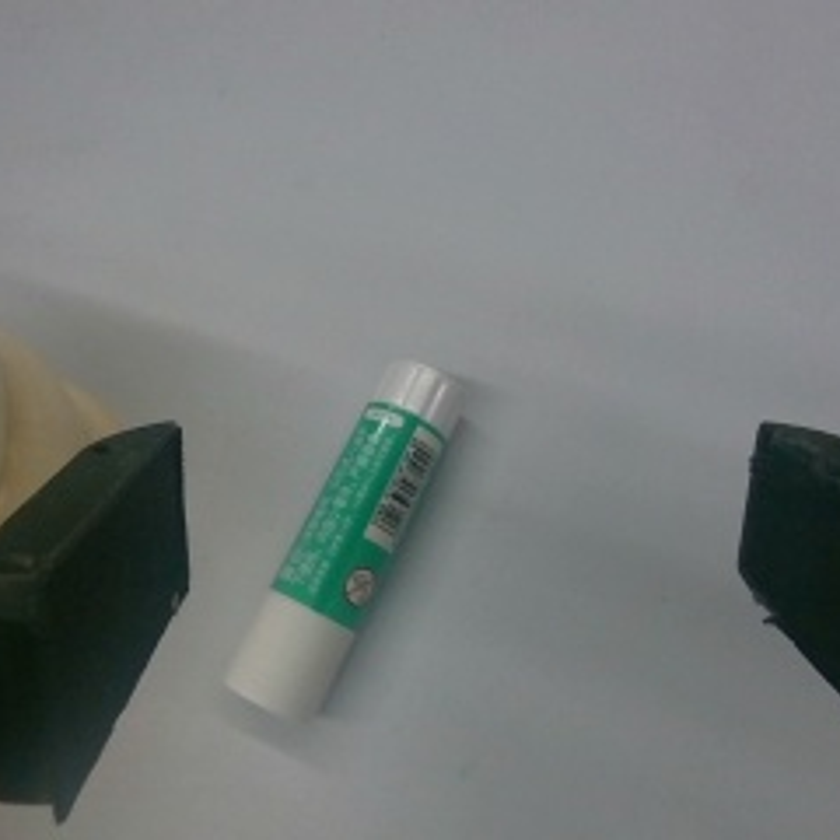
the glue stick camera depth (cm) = 18.6
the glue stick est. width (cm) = 2.3
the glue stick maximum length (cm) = 9.3
